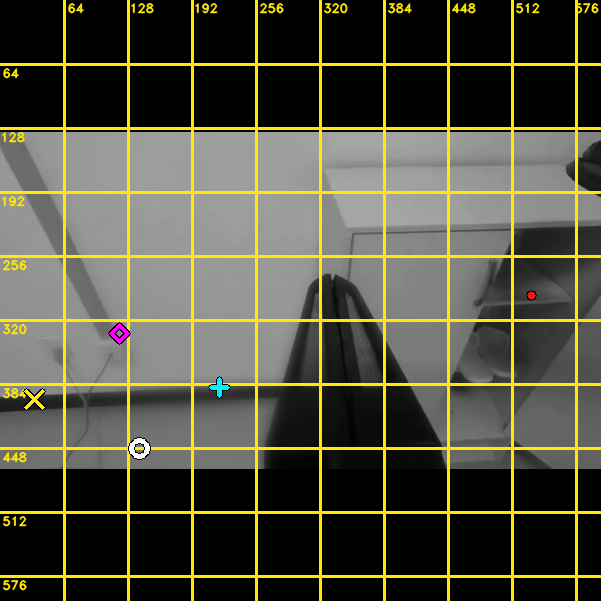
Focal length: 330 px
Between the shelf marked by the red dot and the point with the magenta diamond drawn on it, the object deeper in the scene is the point with the magenta diamond drawn on it.
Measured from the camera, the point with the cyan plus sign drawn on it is 1.039 m away.
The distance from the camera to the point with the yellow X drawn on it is 1.037 m.
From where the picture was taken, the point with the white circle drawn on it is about 0.981 m away.
